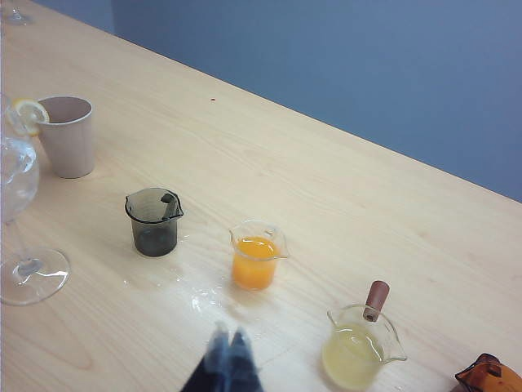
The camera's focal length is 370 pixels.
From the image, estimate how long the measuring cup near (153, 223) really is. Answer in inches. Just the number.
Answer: 3.2
